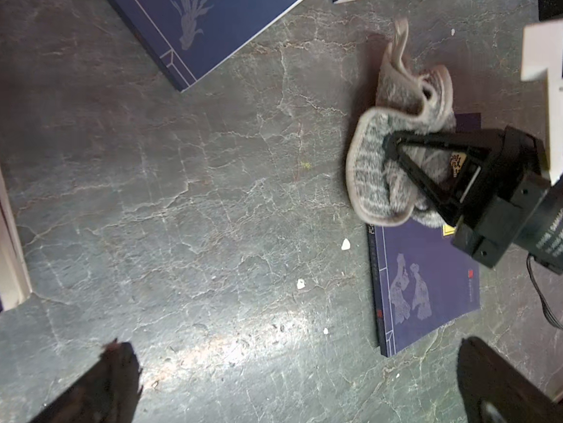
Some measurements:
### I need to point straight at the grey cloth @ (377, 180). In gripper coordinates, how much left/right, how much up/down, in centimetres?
6 cm to the right; 4 cm down

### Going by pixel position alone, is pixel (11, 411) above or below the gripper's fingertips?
below

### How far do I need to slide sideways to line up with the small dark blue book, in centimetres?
12 cm to the right

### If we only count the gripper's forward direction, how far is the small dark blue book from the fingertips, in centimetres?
16 cm

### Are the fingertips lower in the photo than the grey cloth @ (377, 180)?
yes

